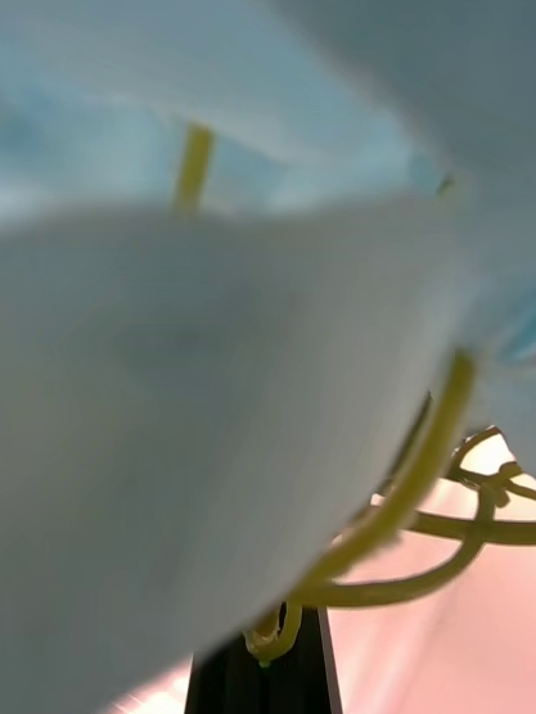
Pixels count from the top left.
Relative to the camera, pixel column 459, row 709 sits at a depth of 301 millimeters.
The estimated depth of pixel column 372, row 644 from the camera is 293 millimeters.
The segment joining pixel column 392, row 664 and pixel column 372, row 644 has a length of 17 millimeters.
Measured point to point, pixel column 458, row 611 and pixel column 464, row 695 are 47 millimeters apart.
